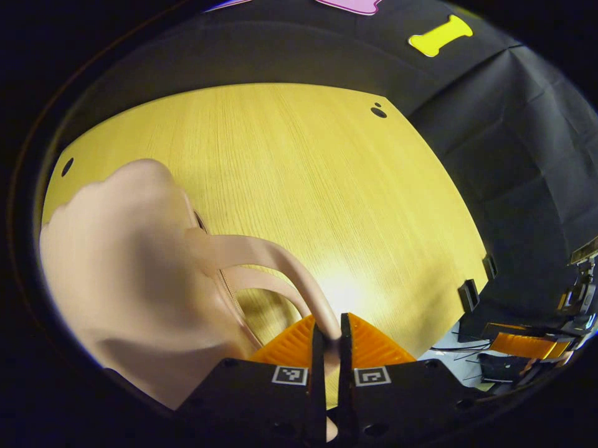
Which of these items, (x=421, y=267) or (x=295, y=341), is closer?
(x=295, y=341)

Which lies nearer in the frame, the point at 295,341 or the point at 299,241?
the point at 295,341

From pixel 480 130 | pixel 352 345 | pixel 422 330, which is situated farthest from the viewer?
pixel 480 130

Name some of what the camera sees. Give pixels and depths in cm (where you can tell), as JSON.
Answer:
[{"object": "wooden table", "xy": [309, 168], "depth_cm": 31.3}, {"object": "pale pink suitcase", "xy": [123, 267]}]

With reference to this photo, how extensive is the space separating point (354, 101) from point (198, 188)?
0.48 metres

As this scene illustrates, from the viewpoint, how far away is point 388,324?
0.798 feet

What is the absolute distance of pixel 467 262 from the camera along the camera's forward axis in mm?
352

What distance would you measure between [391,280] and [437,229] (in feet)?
0.64

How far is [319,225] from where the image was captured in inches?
11.01

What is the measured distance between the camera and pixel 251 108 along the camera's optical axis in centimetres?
33.4

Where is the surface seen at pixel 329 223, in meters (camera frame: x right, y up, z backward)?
(0.043, 0.001, -0.285)

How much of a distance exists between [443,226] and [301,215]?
334mm

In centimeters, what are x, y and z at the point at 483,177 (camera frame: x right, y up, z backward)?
(73.1, 22.8, -53.0)

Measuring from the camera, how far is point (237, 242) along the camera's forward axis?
0.442 ft

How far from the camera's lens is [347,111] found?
41.2 centimetres

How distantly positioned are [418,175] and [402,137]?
5.95 inches

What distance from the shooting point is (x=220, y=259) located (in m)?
0.14

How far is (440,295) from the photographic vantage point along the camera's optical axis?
291mm
